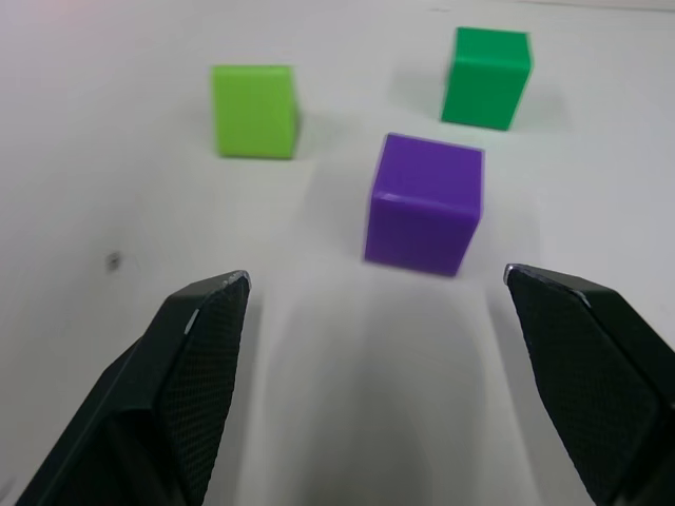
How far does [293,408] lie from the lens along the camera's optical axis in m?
0.100

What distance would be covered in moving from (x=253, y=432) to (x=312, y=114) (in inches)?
5.24

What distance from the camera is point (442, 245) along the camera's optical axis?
0.116 metres

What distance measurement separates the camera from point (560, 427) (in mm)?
82

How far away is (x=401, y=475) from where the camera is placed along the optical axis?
9.1cm

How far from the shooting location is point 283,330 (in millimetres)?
113

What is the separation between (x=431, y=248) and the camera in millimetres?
118

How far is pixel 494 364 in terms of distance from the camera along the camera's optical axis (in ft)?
0.352

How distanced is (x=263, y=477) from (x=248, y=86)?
0.405 feet

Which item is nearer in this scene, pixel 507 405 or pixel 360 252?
pixel 507 405

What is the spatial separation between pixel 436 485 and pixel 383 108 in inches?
5.90

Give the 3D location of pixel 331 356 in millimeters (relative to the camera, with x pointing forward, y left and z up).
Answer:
(109, 1, -28)

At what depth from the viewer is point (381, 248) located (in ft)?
0.404

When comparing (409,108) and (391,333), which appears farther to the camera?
(409,108)

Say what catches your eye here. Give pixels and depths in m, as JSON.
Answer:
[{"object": "purple plastic cube", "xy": [426, 201], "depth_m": 0.108}]

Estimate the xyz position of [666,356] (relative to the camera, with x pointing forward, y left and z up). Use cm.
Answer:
(6.1, -4.9, -1.6)

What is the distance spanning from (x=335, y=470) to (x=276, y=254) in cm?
6.4

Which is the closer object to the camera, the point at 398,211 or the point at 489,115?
the point at 398,211
